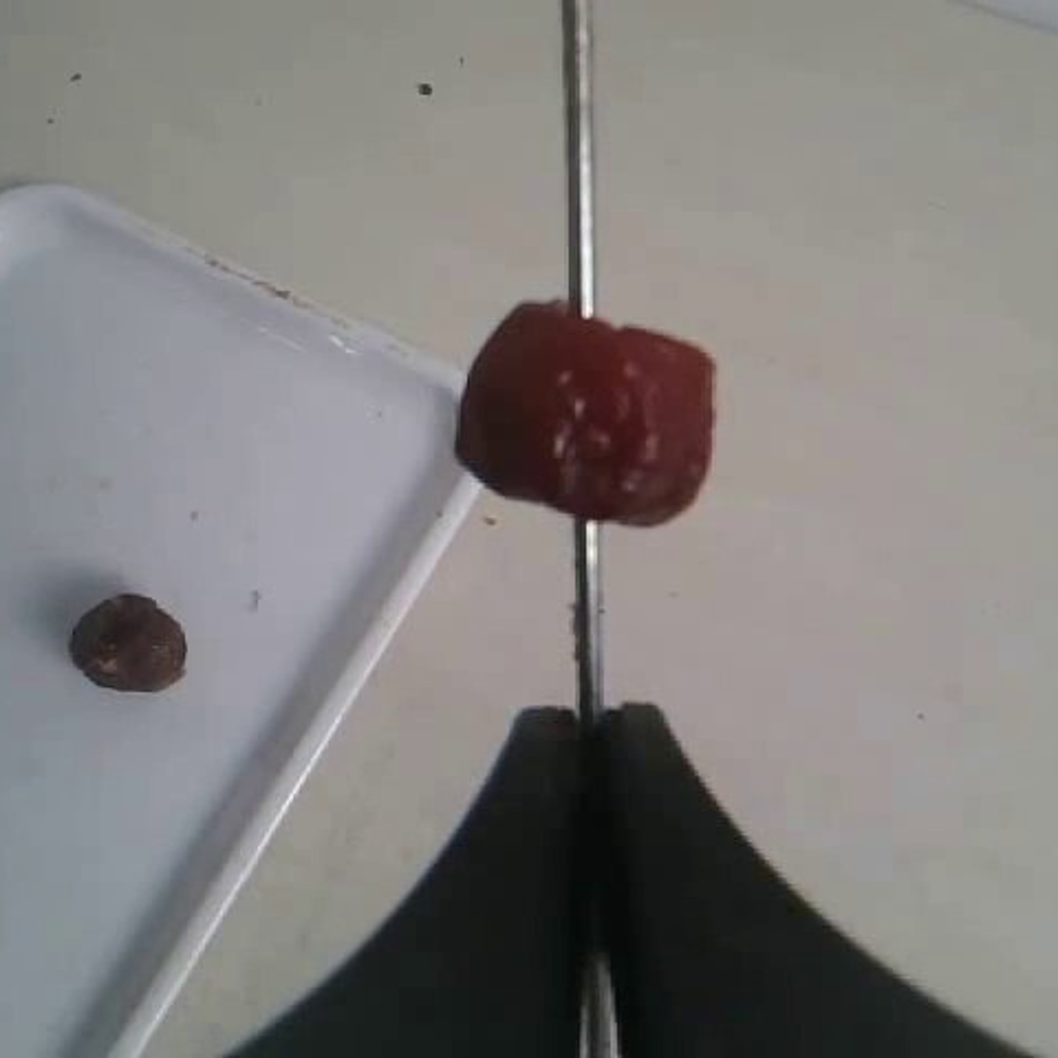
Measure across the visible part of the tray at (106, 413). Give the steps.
True size ≈ 21.9 cm
Edges: (173, 239), (173, 995)
Size in the image = 995 - 239 = 756 px
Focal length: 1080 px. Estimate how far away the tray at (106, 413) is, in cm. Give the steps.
Depth = focal length · true size / size in the image = 1080 · 21.9 / 756 = 31.3 cm
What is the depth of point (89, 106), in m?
0.377
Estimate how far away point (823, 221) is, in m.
0.349
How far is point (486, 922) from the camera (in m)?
0.075
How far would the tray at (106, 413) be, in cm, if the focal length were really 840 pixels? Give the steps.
Depth = focal length · true size / size in the image = 840 · 21.9 / 756 = 24.3 cm
